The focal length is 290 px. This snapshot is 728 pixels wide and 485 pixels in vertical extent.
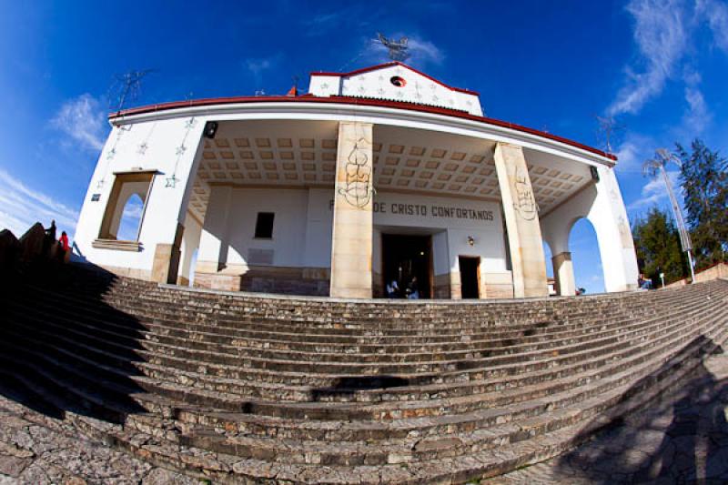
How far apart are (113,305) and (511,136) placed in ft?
43.8

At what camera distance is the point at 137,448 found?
7.64ft

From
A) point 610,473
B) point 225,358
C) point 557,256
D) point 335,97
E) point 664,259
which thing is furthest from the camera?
point 664,259

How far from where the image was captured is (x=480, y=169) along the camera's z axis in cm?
1306

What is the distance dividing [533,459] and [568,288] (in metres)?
15.7

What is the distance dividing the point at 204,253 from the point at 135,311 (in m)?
8.34

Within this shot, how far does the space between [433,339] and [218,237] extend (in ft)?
38.8

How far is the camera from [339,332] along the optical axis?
16.0 feet

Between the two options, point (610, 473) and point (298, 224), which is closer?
point (610, 473)

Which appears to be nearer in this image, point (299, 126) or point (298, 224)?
point (299, 126)

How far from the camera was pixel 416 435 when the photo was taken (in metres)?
2.63

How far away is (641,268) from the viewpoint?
23453 mm

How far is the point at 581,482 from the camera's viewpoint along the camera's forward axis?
2098mm

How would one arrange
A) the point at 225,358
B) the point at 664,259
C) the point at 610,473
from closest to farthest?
the point at 610,473, the point at 225,358, the point at 664,259

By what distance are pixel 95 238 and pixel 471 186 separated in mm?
15253

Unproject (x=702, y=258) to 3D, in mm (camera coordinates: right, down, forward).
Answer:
(23540, 1137, 19875)

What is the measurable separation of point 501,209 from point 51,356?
1692cm

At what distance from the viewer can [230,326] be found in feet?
16.3

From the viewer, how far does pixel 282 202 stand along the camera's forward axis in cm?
1429

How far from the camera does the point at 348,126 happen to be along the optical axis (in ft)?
33.1

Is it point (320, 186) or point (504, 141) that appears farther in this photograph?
point (320, 186)

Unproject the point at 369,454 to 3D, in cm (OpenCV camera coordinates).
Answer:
(5, 171, 231)

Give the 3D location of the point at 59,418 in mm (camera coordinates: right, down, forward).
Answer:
(-2954, 1704, 2777)
